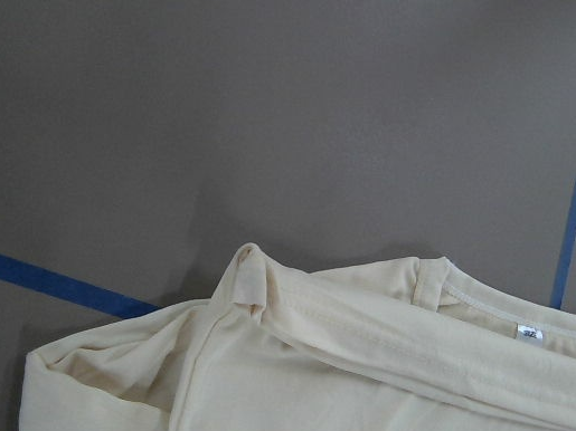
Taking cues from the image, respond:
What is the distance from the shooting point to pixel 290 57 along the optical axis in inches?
11.06

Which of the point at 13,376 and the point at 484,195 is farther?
the point at 484,195

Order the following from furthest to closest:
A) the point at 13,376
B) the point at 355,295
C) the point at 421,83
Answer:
the point at 421,83 → the point at 355,295 → the point at 13,376

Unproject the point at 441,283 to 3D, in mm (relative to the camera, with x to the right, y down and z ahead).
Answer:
(89, 39, 302)

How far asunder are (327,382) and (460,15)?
0.779 feet

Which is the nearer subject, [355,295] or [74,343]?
[74,343]

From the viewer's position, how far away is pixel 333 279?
27.8cm

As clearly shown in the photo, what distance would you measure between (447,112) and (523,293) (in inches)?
4.87

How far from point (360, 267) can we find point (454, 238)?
0.067 metres

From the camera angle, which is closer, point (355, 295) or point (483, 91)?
point (355, 295)

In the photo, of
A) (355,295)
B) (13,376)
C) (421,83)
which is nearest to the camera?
(13,376)

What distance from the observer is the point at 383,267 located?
28.9 centimetres

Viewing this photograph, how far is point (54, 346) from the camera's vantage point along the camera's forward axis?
0.740ft

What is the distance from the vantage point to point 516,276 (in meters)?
0.325

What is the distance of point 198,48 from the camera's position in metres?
0.263

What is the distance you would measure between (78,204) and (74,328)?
56 millimetres

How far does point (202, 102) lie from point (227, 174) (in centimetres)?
3.8

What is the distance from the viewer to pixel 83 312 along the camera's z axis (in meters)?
0.234

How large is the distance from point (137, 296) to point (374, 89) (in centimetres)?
17.2

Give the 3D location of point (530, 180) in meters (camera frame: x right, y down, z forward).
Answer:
(0.157, -0.023, 0.336)

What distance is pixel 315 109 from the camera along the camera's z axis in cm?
28.4

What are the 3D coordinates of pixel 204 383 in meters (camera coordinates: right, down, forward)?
(-0.040, 0.080, 0.247)

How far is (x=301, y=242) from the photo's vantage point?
27.6 cm
